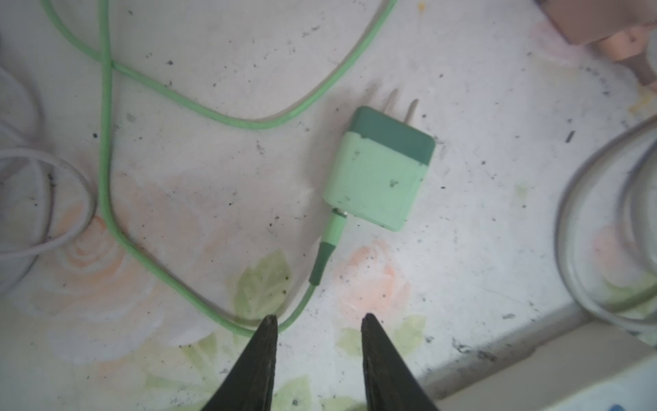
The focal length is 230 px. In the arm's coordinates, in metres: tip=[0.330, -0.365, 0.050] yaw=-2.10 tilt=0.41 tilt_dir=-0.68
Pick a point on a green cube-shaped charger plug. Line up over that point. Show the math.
Green cube-shaped charger plug: at (384, 151)
Going straight down, the gripper lands at: (317, 289)
Gap right in the image ~ 0.030 m
Gap up in the image ~ 0.070 m
Image right, in the arm's axes = (cos(yaw), sin(yaw)) = (cos(-2.10), sin(-2.10)) = (-0.505, -0.863)
Image up, in the arm's axes = (-sin(yaw), cos(yaw)) = (0.863, -0.505)
Move = gap right * image right + gap up * image up = 0.030 * (-0.505, -0.863) + 0.070 * (0.863, -0.505) = (0.045, -0.061) m
Goal = tip + move = (0.330, -0.365) + (0.045, -0.061) = (0.375, -0.426) m
Distance to move = sqrt(0.045**2 + (-0.061)**2) = 0.076 m
Lined up before the move (within 0.02 m)? 0.076 >= 0.02, so no
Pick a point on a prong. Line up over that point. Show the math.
Prong: at (414, 103)
Going straight down, the gripper lands at: (317, 289)
Gap right in the image ~ 0.056 m
Gap up in the image ~ 0.099 m
Image right, in the arm's axes = (cos(yaw), sin(yaw)) = (cos(-2.10), sin(-2.10)) = (-0.505, -0.863)
Image up, in the arm's axes = (-sin(yaw), cos(yaw)) = (0.863, -0.505)
Move = gap right * image right + gap up * image up = 0.056 * (-0.505, -0.863) + 0.099 * (0.863, -0.505) = (0.057, -0.098) m
Goal = tip + move = (0.330, -0.365) + (0.057, -0.098) = (0.387, -0.463) m
Distance to move = sqrt(0.057**2 + (-0.098)**2) = 0.113 m
Lined up before the move (within 0.02 m)? 0.113 >= 0.02, so no
